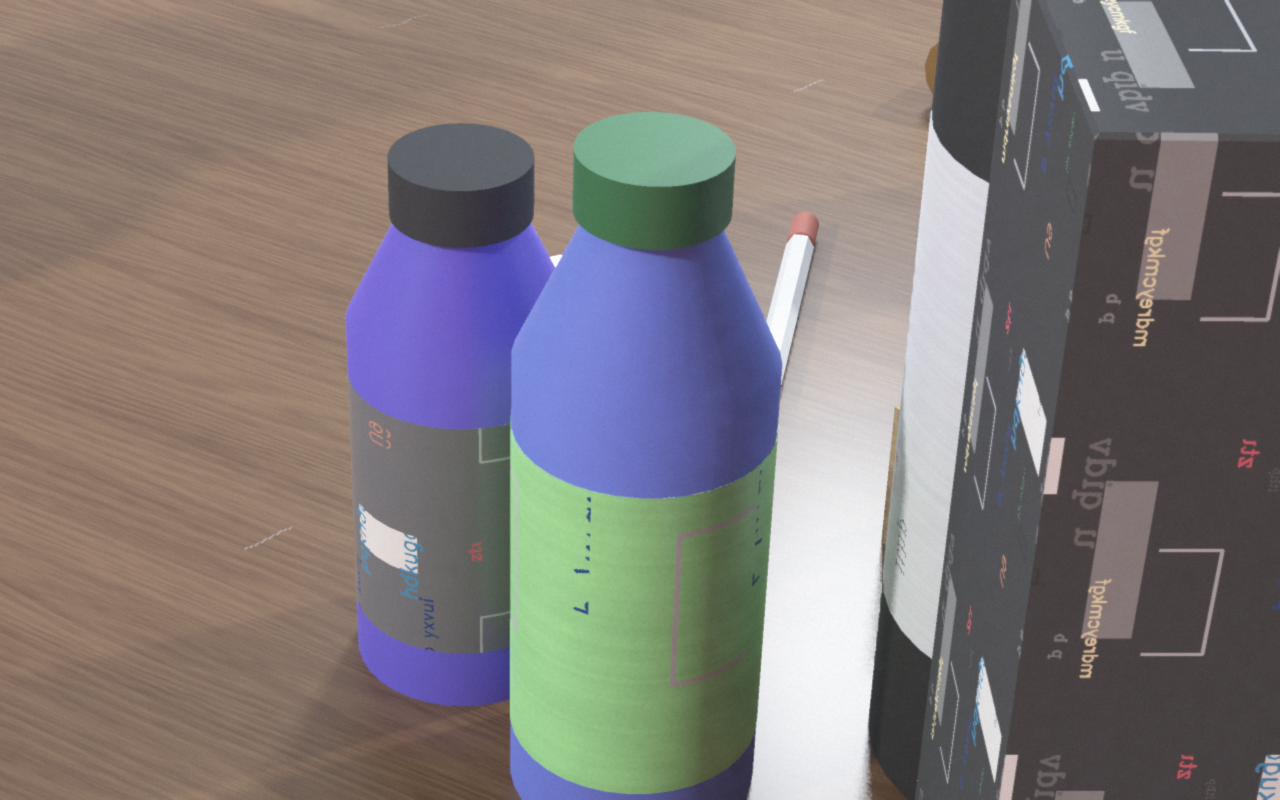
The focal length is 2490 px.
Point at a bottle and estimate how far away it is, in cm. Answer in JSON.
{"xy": [441, 411], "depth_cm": 51.2}
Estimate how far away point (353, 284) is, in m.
0.709
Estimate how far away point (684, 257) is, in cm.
45.8
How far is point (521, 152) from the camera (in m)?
0.510
